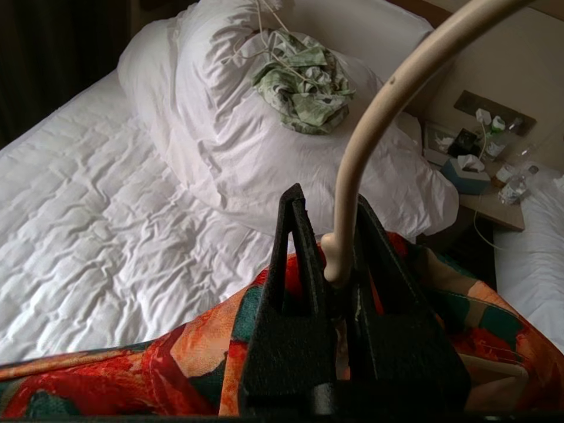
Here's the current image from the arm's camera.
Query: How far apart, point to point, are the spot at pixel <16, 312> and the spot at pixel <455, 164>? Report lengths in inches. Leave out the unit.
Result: 58.7
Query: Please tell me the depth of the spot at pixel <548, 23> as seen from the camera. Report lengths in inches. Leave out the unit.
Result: 53.4
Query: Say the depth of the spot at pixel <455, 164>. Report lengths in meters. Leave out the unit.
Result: 1.508
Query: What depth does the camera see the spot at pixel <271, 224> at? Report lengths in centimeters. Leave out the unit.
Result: 102.4
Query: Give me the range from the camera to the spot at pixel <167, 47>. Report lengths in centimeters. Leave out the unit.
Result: 115.4
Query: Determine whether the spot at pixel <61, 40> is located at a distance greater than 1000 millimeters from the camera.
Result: yes
